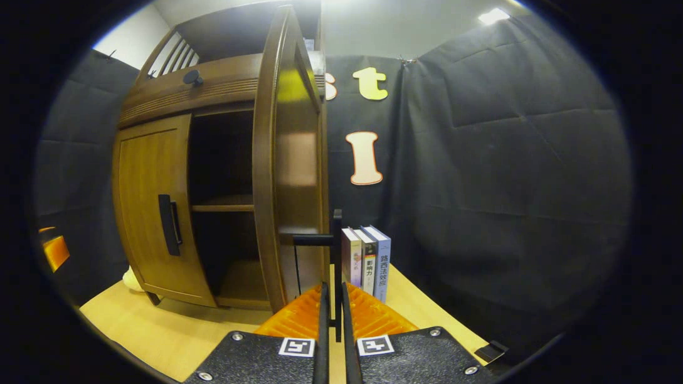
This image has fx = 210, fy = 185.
1. Which is nearer to us in this shot, the spot at (175, 188) or the spot at (478, 137)?
the spot at (175, 188)
2. What's the depth to the spot at (320, 64)?
approx. 13.8 inches
3. Does the spot at (402, 305) appear closer to the camera than the spot at (247, 92) in this picture?
no
4. how far away is the spot at (359, 202) from the camera in this shot
approx. 41.3 inches
5. What depth does the camera see the spot at (340, 124) at?
approx. 40.7 inches
